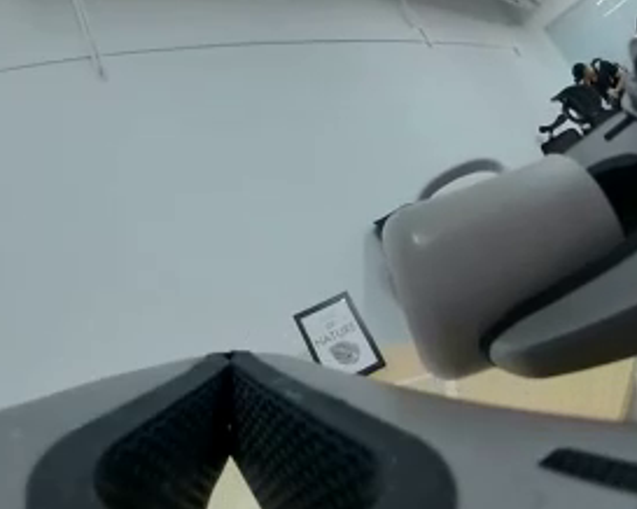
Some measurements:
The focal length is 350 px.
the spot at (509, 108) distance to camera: 2.72 m.
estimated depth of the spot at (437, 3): 2.63 m.
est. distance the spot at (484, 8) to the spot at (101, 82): 4.14 m.
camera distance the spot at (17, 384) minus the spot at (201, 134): -0.44 m.
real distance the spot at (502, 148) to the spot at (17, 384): 2.90 m.
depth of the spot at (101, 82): 0.95 m.
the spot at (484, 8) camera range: 3.34 m.
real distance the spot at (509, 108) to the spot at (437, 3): 1.08 m.
